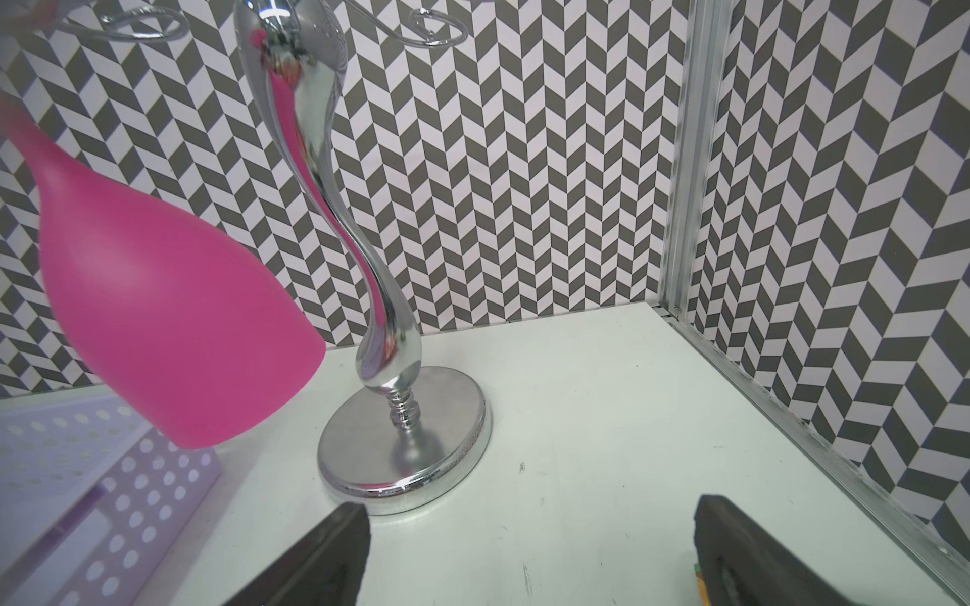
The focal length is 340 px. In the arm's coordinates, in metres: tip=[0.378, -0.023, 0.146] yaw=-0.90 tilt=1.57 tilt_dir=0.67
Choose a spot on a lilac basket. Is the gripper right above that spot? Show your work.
Lilac basket: pixel (102, 489)
Going straight down, the gripper lands: below the picture
Offset right in the picture ≈ -0.233 m
Offset up in the picture ≈ 0.062 m
Picture right, in the arm's axes = (cos(yaw), sin(yaw)) = (cos(-0.90), sin(-0.90)) = (0.622, -0.783)
Picture up, in the arm's axes = (-sin(yaw), cos(yaw)) = (0.783, 0.622)
Move = offset right · picture right + offset up · picture up = -0.233 · (0.622, -0.783) + 0.062 · (0.783, 0.622) = (-0.096, 0.221) m
New position = tip + move = (0.378, -0.023) + (-0.096, 0.221) = (0.282, 0.198) m
Distance to move = √((-0.096)² + 0.221²) = 0.241 m
Lined up (within 0.02 m)? 0.241 ≥ 0.02, so no
